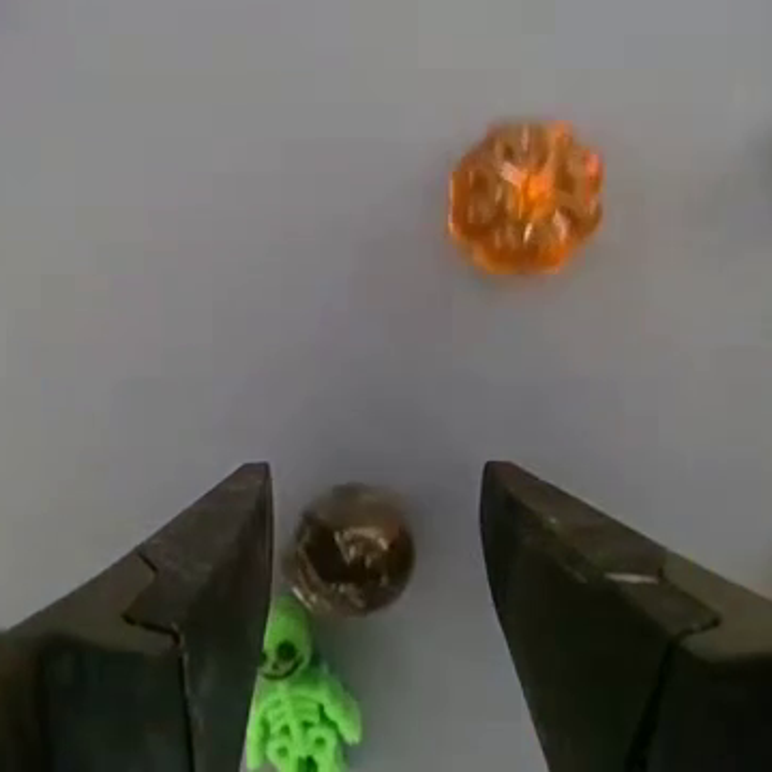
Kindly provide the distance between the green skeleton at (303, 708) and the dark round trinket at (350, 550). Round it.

1 inch

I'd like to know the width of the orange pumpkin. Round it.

1 inch

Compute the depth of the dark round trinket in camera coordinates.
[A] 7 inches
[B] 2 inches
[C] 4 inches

C

